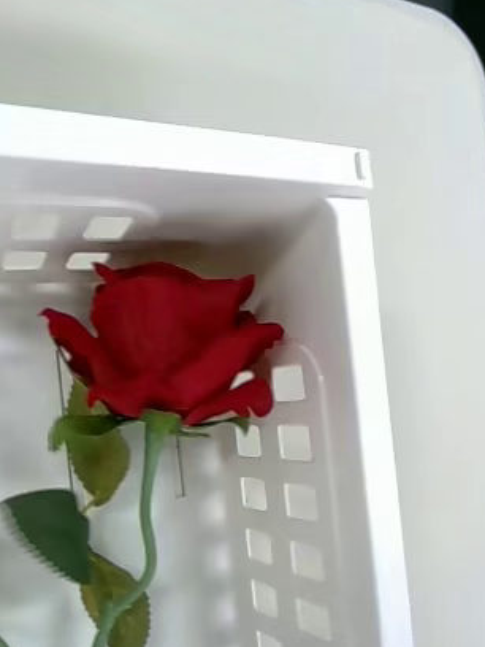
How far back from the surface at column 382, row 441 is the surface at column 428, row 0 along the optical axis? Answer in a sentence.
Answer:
With the surface at column 382, row 441 set to zero depth, the surface at column 428, row 0 sits at 1.265 meters.
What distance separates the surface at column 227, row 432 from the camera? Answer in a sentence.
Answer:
The surface at column 227, row 432 lies at roughly 0.301 meters from the camera.
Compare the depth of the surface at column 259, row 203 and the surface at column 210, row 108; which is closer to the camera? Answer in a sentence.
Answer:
In the comparison between the surface at column 259, row 203 and the surface at column 210, row 108, the closer to the camera is the surface at column 259, row 203.
